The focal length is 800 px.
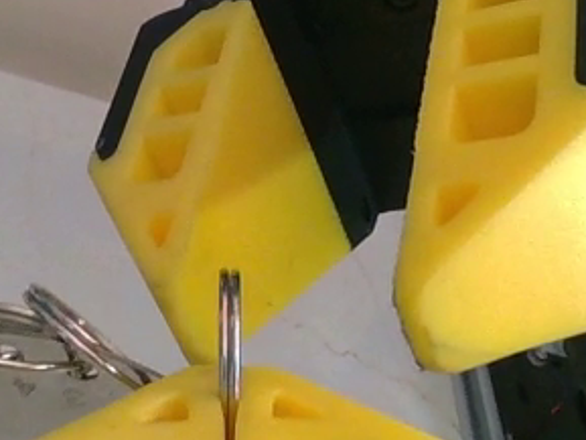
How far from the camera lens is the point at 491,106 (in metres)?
0.105

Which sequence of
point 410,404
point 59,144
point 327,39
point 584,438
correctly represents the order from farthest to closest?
point 59,144
point 410,404
point 584,438
point 327,39

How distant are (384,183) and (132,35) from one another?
544 mm

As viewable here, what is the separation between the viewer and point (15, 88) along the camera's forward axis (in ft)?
2.027

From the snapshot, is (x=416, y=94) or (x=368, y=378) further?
(x=368, y=378)

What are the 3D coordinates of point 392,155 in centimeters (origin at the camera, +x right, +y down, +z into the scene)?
(2.1, -1.4, 17.7)

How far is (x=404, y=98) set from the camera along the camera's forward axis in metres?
0.169

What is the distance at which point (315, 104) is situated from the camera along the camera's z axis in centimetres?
16.3

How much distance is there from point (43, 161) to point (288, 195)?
463mm

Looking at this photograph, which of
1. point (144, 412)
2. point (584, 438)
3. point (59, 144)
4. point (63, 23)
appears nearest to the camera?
point (144, 412)

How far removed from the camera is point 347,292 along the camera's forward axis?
59.5cm

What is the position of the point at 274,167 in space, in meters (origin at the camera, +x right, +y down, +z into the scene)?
(-0.003, -0.010, 0.144)

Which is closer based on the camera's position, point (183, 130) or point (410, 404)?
point (183, 130)

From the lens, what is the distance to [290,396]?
0.284 feet

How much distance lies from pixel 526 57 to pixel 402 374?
1.557ft

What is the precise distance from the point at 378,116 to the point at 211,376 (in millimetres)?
95

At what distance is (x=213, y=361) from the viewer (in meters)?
0.119

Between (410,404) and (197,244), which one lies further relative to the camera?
(410,404)

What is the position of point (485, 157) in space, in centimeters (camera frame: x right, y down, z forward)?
(2.3, -0.8, 9.8)

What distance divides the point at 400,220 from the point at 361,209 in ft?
1.670

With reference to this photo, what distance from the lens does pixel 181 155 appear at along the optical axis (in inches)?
5.16

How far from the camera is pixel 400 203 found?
7.22 inches
